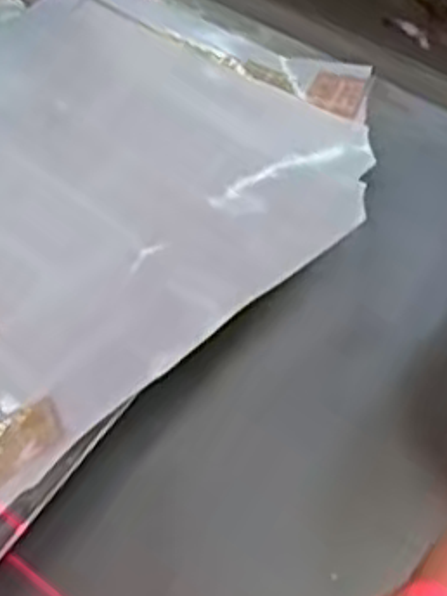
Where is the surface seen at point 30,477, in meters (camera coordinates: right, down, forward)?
(-0.068, 0.062, 0.356)

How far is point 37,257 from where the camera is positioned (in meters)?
0.444

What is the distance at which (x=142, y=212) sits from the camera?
1.488 ft

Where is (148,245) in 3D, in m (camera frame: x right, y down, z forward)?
(-0.033, -0.023, 0.436)

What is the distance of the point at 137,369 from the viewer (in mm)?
382

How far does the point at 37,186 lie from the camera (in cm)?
47.1

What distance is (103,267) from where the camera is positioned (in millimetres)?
434

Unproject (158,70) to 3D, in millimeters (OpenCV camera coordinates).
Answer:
(-34, -119, 507)

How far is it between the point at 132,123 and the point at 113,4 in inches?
3.71

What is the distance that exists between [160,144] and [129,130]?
2.0 centimetres

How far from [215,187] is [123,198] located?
0.044 m

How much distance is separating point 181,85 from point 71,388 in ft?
0.600

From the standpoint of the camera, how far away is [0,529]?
1.139ft

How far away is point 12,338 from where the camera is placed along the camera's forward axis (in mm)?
416

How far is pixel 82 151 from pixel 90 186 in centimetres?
2.3

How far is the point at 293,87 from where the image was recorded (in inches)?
19.62

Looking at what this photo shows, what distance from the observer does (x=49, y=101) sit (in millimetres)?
499
